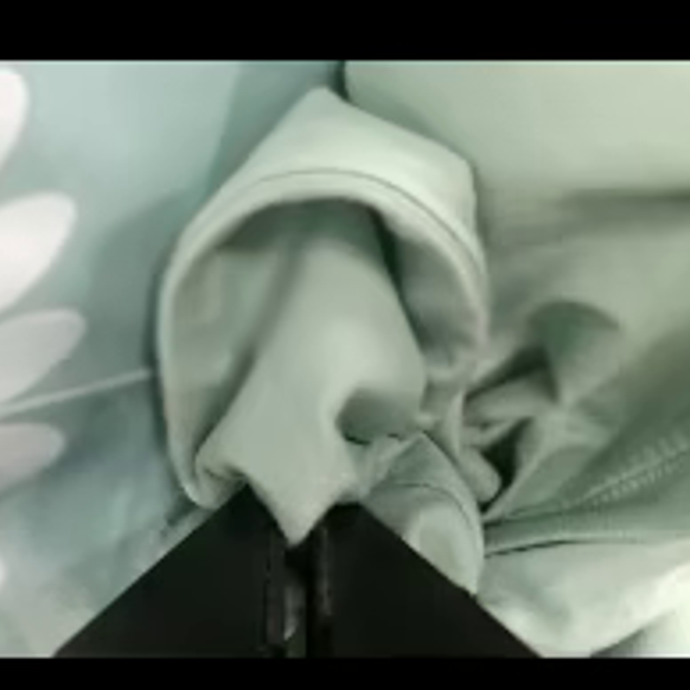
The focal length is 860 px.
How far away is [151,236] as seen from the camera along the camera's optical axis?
0.457 feet

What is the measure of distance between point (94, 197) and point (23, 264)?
0.048ft

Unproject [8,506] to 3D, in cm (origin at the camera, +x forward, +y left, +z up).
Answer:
(13.8, 5.6, -2.7)

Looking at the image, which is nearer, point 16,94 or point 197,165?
point 16,94

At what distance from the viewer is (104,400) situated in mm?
147

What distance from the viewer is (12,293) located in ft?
0.401

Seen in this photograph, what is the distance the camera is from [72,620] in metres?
0.164

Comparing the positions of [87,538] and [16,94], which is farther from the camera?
[87,538]

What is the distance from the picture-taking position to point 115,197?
0.130 m

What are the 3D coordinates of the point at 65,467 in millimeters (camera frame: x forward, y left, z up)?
(146, 48, -21)

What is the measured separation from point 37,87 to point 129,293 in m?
0.040

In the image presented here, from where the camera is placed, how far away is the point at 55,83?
0.112 metres

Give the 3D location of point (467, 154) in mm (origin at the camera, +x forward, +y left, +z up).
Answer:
(136, -19, 30)

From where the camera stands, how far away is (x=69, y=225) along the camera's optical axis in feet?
0.409

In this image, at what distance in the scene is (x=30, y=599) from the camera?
152 mm

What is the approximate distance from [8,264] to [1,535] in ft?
0.160

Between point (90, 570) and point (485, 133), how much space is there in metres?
0.108

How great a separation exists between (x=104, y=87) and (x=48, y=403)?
0.051 m

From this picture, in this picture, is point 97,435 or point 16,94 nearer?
point 16,94

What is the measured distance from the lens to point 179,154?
13.6cm
